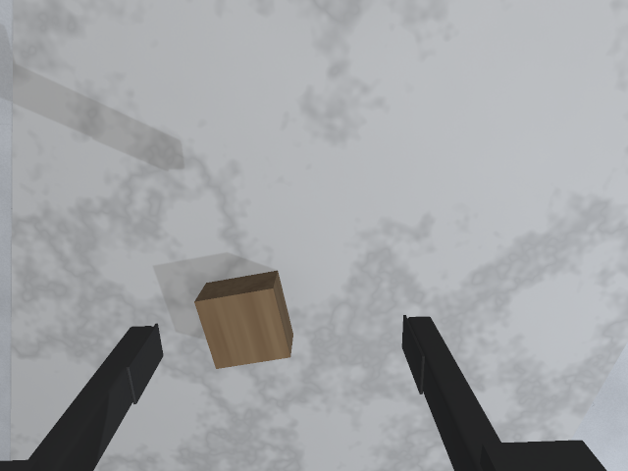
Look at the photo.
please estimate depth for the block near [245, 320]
186 millimetres.

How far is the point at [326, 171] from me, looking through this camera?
183 millimetres.

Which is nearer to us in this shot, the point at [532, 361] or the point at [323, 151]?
The point at [323, 151].

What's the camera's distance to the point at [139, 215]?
192 millimetres.

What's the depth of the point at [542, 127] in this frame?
175 millimetres.

